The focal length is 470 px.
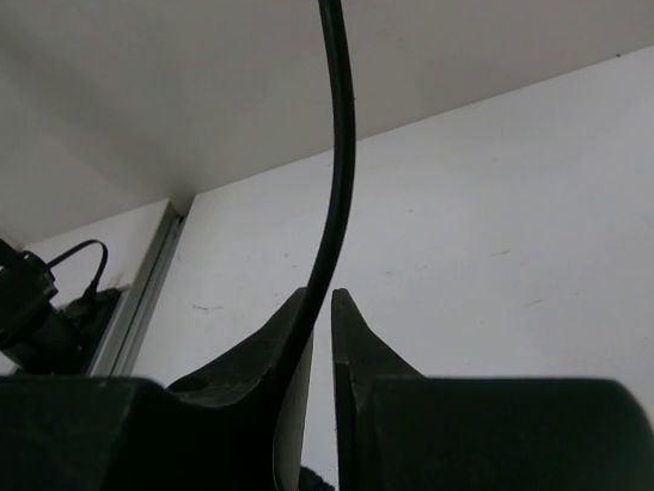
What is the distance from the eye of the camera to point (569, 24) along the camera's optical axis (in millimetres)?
588

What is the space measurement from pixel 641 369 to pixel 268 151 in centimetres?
52.9

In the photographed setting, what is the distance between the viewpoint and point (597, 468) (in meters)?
0.029

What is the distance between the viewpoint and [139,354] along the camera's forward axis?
0.486 metres

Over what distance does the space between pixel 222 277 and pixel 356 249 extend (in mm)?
159

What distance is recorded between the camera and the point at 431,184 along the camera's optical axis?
53.3 cm

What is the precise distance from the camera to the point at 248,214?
62.6 centimetres

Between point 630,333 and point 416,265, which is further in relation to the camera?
point 416,265

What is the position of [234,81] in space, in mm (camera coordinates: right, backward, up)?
(-122, -621, 217)

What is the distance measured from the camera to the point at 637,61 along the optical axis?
0.579 m

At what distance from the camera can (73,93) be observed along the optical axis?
62.1 centimetres

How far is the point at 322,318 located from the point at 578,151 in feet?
1.059

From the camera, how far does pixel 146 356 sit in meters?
0.479

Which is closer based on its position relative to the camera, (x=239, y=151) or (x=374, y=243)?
(x=374, y=243)

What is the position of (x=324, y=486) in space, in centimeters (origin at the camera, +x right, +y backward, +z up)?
(-0.1, -31.6, -16.2)

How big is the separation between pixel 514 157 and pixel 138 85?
1.582 ft

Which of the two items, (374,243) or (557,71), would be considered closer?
(374,243)
